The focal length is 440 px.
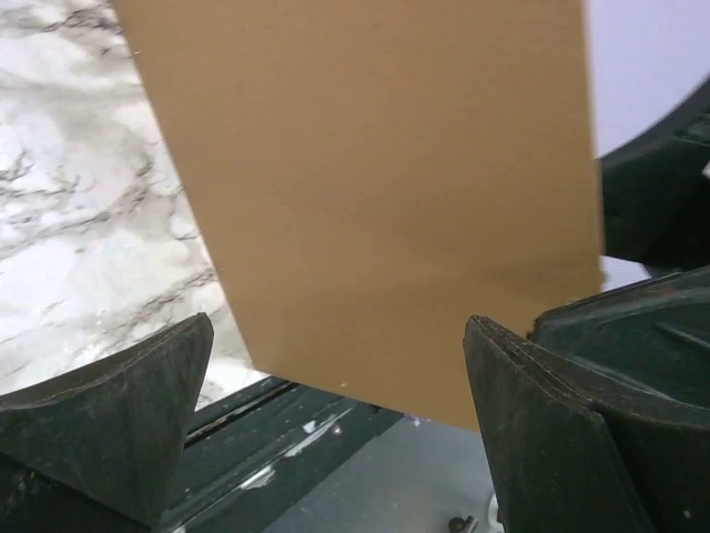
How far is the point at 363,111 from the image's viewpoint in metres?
0.212

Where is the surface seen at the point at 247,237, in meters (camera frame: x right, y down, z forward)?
(-0.082, -0.026, 0.326)

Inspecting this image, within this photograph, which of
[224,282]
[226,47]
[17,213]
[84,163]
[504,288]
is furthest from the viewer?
[224,282]

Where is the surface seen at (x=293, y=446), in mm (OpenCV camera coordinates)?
(-69, 186, 460)

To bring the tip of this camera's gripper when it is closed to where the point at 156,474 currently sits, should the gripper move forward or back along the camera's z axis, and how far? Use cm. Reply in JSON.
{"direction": "back", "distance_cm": 4.3}

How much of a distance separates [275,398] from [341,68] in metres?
0.335

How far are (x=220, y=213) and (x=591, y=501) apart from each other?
1.025 feet

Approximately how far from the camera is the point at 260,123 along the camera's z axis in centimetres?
26.1

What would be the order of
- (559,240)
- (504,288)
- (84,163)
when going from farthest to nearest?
(84,163), (504,288), (559,240)

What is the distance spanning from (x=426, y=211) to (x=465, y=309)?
0.181 feet

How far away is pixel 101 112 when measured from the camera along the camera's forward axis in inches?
12.05

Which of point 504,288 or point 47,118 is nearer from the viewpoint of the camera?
point 504,288

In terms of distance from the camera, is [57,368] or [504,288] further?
[57,368]

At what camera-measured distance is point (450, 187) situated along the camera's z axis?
20.2 cm

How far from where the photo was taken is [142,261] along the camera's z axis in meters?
0.333

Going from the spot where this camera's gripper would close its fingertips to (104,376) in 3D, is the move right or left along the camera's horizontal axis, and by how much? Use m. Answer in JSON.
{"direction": "left", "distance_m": 0.046}

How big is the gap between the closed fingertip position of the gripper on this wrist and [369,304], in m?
0.125

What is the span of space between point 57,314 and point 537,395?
313mm

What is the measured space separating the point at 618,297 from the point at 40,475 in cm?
14.7

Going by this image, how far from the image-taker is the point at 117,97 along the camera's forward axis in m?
0.314

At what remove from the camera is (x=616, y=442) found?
6.3 cm

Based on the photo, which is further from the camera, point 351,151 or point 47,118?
point 47,118

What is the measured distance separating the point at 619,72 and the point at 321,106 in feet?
2.096

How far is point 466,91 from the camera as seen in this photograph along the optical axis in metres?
0.178

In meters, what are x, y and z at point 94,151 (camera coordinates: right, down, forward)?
(-0.186, -0.085, 0.304)

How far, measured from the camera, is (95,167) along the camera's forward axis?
0.305 meters

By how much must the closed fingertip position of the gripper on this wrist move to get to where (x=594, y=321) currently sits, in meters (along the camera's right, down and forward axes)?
(0.079, -0.003, -0.016)
